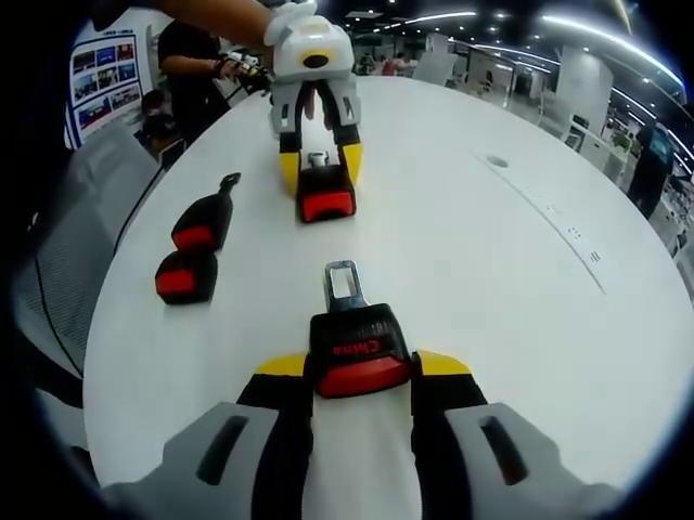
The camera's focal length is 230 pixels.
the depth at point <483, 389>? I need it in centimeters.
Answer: ~9.9 cm.
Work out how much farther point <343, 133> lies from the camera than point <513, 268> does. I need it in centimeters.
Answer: ~5.7 cm.
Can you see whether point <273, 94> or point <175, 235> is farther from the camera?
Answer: Point <273, 94>.
